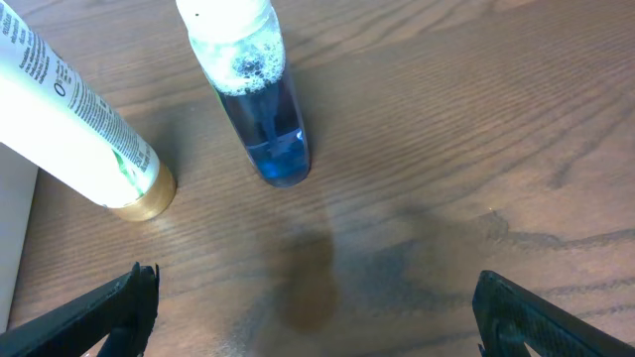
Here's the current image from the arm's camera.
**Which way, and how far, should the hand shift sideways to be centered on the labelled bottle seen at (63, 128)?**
12 centimetres to the left

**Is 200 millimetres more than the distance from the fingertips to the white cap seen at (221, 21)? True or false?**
true

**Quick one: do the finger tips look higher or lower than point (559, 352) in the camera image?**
higher

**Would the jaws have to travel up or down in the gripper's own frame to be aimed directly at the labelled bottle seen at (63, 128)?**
up

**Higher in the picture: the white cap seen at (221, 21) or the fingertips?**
the white cap seen at (221, 21)

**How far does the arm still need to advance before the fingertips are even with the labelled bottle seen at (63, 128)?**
around 8 centimetres

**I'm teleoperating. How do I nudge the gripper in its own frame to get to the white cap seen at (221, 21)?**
4 centimetres to the left / 7 centimetres up / 7 centimetres forward

